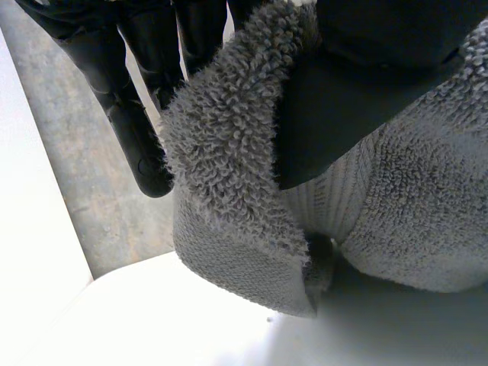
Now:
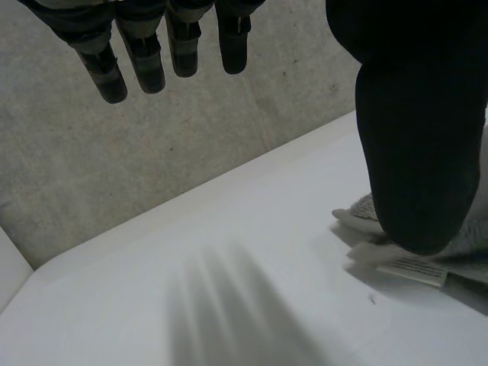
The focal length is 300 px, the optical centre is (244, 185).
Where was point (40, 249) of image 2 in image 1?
[103, 258]
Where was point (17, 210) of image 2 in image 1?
[91, 216]
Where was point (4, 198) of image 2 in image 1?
[83, 202]
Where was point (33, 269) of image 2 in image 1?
[94, 278]
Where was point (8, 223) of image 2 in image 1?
[82, 228]
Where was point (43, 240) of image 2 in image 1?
[108, 250]
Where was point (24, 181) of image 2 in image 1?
[103, 189]
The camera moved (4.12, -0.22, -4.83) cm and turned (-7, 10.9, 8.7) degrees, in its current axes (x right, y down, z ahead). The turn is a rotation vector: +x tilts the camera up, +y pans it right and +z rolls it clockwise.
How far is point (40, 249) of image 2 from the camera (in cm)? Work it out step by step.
In image 1: (103, 258)
Lens distortion: small
With the camera's turn undone = (103, 258) rotated by (7, -10.9, -8.7) degrees = (43, 253)
Parallax in y = 253 - 249 = 4 px, too small to triangulate
Estimated depth ≈ 60.8 cm
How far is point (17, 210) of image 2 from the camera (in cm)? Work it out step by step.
In image 1: (91, 216)
Lens distortion: small
With the camera's turn undone = (91, 216) rotated by (7, -10.9, -8.7) degrees = (17, 211)
Parallax in y = 211 - 210 = 1 px, too small to triangulate
Estimated depth ≈ 58.3 cm
